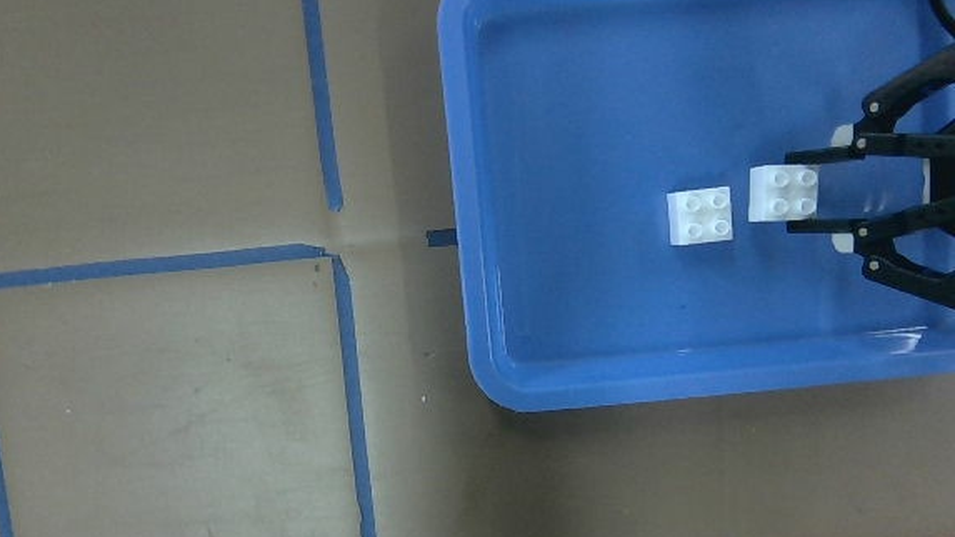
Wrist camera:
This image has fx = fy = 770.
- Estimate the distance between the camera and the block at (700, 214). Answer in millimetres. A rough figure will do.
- I'd say 464 mm.
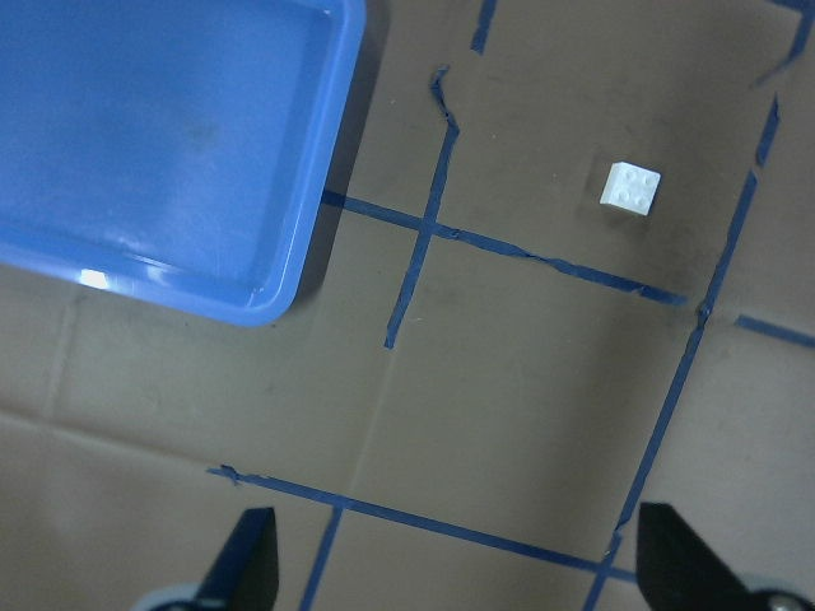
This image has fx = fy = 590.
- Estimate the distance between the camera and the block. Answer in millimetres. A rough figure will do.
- I'd say 442 mm.
